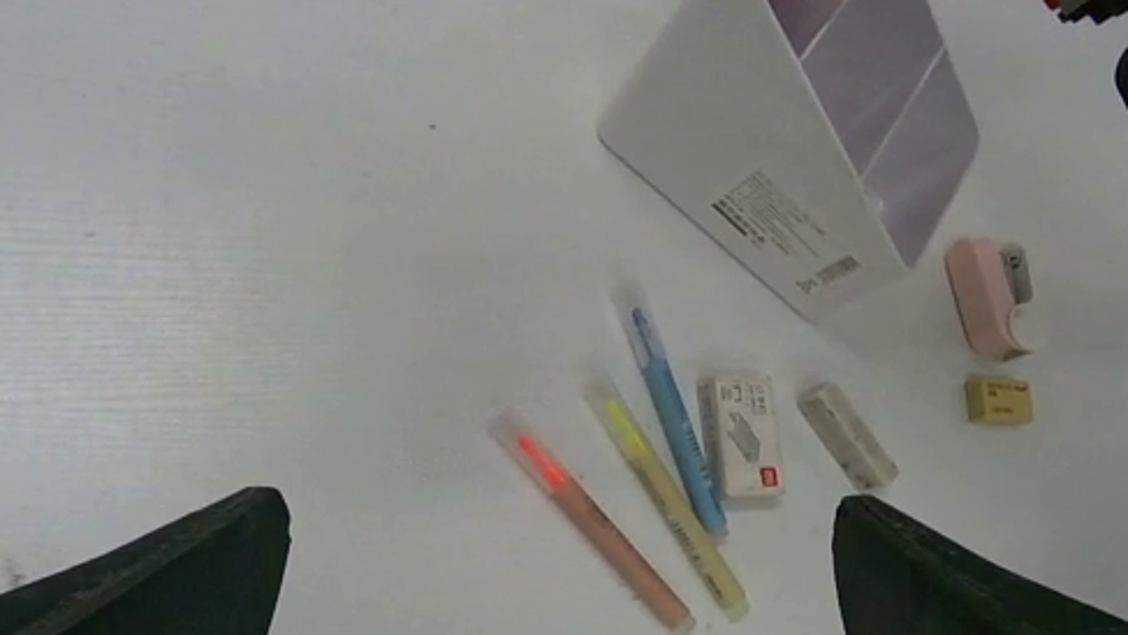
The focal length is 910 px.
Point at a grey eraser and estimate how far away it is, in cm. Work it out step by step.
Pixel: (846, 434)
Edge pixels: (810, 387), (883, 488)
Apparent size = sqrt((883 - 810)^2 + (488 - 387)^2) = 125 px
Physical size: about 5.7 cm
Distance from the camera = focal length * physical size / apparent size = 910 * 5.7 / 125 = 41.5 cm
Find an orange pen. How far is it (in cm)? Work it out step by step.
Pixel: (596, 524)
Edge pixels: (498, 418), (688, 631)
Apparent size = sqrt((688 - 498)^2 + (631 - 418)^2) = 285 px
Physical size: about 11.7 cm
Distance from the camera = focal length * physical size / apparent size = 910 * 11.7 / 285 = 37.4 cm
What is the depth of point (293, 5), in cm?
37.9
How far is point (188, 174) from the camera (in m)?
0.347
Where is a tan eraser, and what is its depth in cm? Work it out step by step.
Pixel: (997, 399)
Edge pixels: (964, 402), (1031, 402)
Apparent size = 1031 - 964 = 67 px
Physical size: about 3.6 cm
Distance from the camera = focal length * physical size / apparent size = 910 * 3.6 / 67 = 48.9 cm
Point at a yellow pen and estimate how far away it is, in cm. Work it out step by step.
Pixel: (668, 501)
Edge pixels: (593, 381), (743, 615)
Apparent size = sqrt((743 - 593)^2 + (615 - 381)^2) = 278 px
Physical size: about 11.8 cm
Distance from the camera = focal length * physical size / apparent size = 910 * 11.8 / 278 = 38.6 cm
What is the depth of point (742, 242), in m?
0.419
